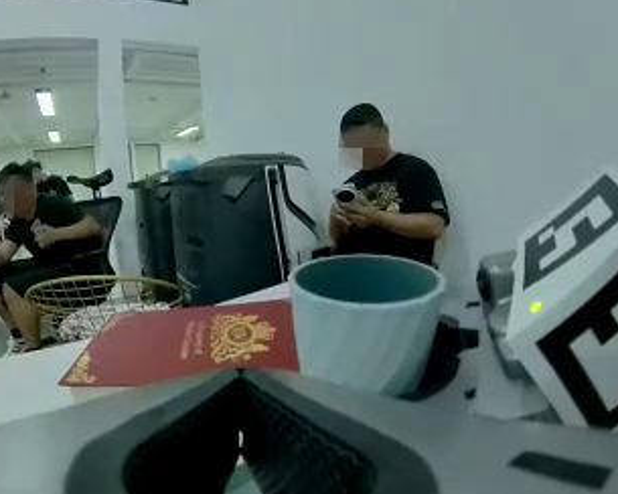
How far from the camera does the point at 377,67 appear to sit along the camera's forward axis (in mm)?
1337

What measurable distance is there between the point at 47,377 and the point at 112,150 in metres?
2.528

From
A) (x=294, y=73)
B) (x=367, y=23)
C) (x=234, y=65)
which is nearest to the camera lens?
(x=367, y=23)

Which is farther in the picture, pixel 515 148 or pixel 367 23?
pixel 367 23

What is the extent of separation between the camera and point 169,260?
1.885 meters

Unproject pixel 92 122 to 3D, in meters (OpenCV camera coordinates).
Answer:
(-3.713, -2.179, 4.176)

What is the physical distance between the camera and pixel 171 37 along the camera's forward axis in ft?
7.566

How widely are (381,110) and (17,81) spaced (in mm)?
4148

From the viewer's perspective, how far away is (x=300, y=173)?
1.527m

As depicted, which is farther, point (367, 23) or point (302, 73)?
point (302, 73)

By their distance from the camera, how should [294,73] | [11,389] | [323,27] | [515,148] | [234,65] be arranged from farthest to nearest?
[234,65], [294,73], [323,27], [515,148], [11,389]

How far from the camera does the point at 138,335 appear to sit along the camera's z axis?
1.044 feet

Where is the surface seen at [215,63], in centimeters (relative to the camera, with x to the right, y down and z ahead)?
(-75.1, -159.8, 228.2)

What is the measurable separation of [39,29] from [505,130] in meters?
3.253

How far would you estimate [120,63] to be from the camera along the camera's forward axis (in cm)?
205.5

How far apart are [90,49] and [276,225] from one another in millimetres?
2579

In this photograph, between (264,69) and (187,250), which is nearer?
(187,250)

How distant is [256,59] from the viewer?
191.3 cm

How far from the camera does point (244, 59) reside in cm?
200.6

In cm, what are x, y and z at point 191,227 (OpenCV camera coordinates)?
(-51.7, -8.1, 128.3)

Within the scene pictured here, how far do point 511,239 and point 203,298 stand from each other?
1.309 m

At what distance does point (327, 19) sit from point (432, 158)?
961mm

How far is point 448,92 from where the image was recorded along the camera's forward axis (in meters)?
1.160
